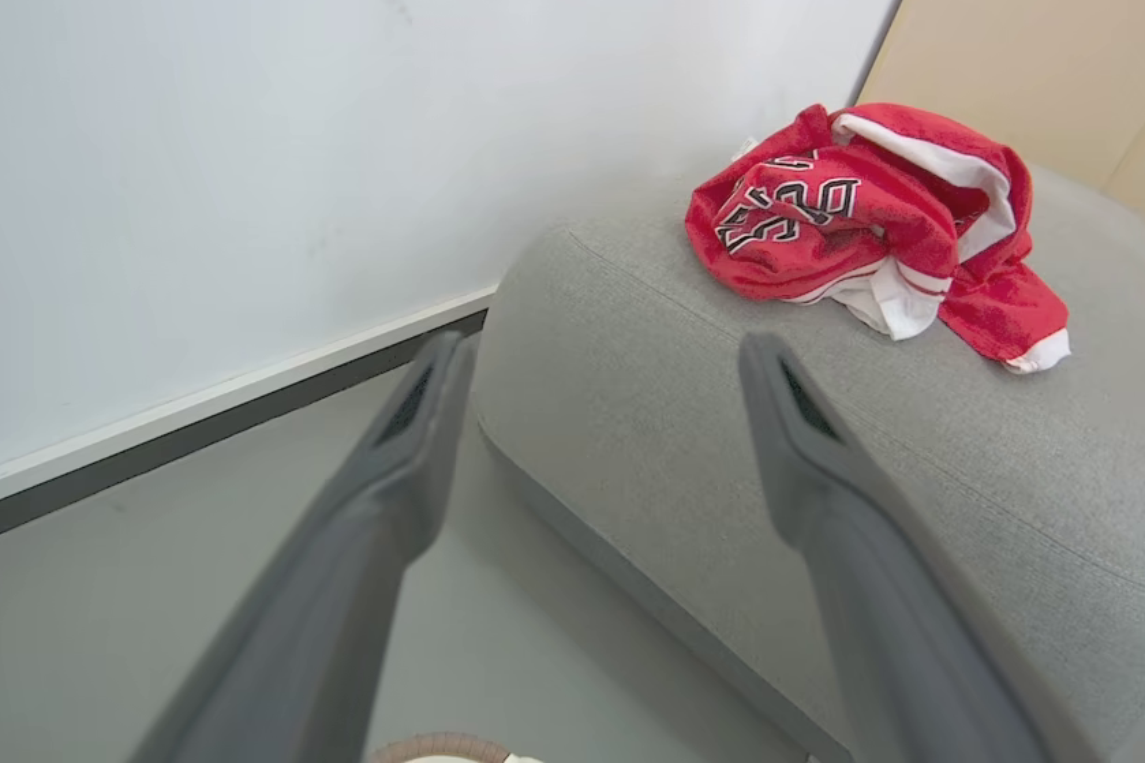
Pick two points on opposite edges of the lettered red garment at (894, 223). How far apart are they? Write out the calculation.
Actual size ≈ 15.9 cm
Opposite edges: (867, 322), (925, 112)
Size in pixels = √((925 − 867)² + (322 − 112)²) = 218 px
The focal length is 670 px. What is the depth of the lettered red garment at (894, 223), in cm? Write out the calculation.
Distance from the camera = focal length × actual size / size in pixels = 670 × 15.9 / 218 = 48.9 cm
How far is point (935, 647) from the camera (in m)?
0.060
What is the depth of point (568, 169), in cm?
93.4
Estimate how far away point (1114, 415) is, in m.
0.473
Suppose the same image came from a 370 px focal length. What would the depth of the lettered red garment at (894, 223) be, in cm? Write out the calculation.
Distance from the camera = focal length × actual size / size in pixels = 370 × 15.9 / 218 = 27.0 cm
